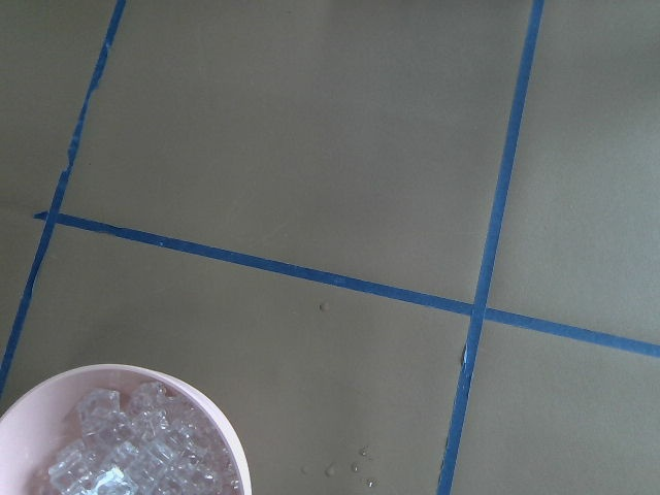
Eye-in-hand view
Question: I want to know how far the spot at 479,410 is from the camera. Tell me briefly.
Answer: Approximately 39.4 centimeters.

Question: Can you tell how far the spot at 290,186 is from the camera? Tell me briefly.
Answer: Depth: 43.8 centimeters.

Question: What's the camera depth reading for the spot at 501,119? Answer in a sentence.
Answer: I'd say 42.9 centimeters.

Question: Compute the depth of the spot at 454,61 in camera coordinates. Tell me briefly.
Answer: 44.1 centimeters.

Question: What is the distance between the spot at 290,186 and the spot at 33,415, measured point to point? Tell me briefly.
Answer: 27.1 centimeters or so.

Question: Of the spot at 581,63 and the spot at 33,415, which one is farther from the camera? Answer in a sentence.
Answer: That would be the spot at 581,63.

